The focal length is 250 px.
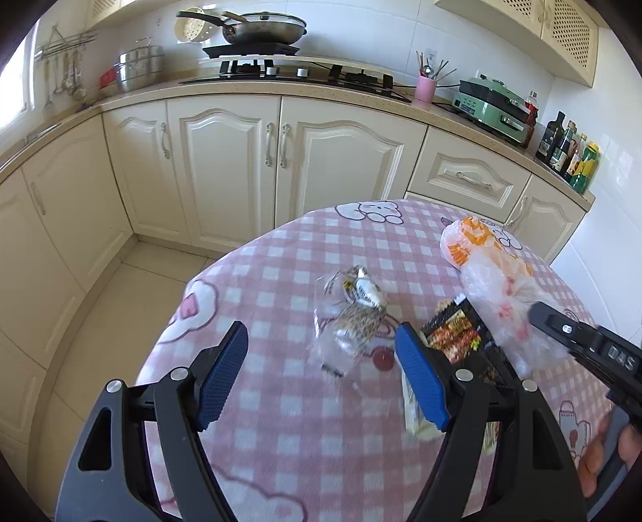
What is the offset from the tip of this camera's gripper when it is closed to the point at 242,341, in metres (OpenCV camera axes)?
(-0.036, 0.003, -0.023)

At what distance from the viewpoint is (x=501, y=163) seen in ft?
1.873

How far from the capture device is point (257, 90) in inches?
21.73

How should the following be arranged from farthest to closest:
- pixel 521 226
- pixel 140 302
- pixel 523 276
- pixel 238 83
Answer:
1. pixel 140 302
2. pixel 521 226
3. pixel 238 83
4. pixel 523 276

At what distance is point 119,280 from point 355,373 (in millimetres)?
1281

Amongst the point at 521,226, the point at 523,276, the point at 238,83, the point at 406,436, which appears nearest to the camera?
the point at 406,436

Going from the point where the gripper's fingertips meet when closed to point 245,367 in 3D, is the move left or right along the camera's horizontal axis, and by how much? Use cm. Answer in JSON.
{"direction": "left", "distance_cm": 4.6}

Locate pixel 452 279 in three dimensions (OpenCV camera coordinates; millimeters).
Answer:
(128, 18, 216)

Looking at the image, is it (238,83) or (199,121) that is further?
(199,121)

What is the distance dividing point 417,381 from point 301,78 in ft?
2.641

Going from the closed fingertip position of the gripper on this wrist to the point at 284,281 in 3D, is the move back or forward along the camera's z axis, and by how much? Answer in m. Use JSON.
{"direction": "forward", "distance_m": 0.059}

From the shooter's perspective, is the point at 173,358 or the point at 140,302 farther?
the point at 140,302

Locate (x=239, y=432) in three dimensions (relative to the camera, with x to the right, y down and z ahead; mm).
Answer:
(-46, 96, 110)

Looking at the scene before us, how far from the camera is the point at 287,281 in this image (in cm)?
19.1

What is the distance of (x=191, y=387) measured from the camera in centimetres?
6.8

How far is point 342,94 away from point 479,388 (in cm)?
67.3

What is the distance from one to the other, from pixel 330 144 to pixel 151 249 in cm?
105.7

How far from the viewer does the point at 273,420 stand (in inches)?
4.69

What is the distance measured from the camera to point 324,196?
78.6cm

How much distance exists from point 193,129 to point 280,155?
320 millimetres

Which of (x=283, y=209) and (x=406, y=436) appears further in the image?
(x=283, y=209)

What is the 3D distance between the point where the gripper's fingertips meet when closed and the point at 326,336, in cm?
3.2

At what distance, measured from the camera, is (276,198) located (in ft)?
2.678

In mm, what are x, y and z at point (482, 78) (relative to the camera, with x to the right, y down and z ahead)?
(785, -883, 754)

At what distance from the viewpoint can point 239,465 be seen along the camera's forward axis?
96 mm

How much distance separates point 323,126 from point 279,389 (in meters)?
0.663

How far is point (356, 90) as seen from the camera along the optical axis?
1.840ft
